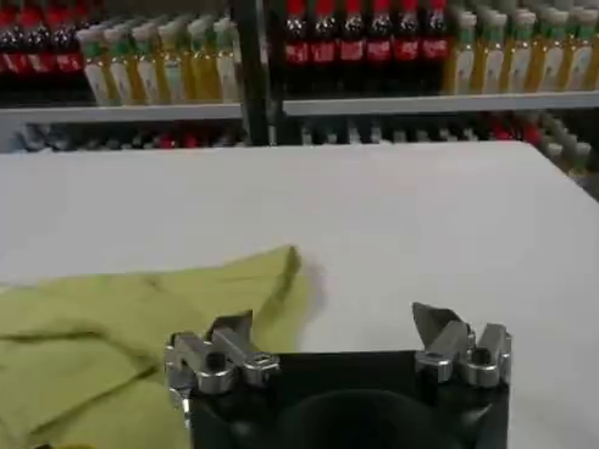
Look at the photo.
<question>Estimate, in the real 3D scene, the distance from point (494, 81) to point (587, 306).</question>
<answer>Approximately 88.5 cm.</answer>
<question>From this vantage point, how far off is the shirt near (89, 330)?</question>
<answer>Approximately 33.0 cm.</answer>
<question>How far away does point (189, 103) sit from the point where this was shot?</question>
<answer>Approximately 113.5 cm.</answer>
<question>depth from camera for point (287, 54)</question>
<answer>Approximately 104.8 cm.</answer>
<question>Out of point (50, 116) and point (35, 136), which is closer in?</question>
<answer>Point (50, 116).</answer>
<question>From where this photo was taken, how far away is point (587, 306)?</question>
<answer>Approximately 31.1 cm.</answer>
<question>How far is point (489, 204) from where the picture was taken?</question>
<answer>Approximately 45.8 cm.</answer>
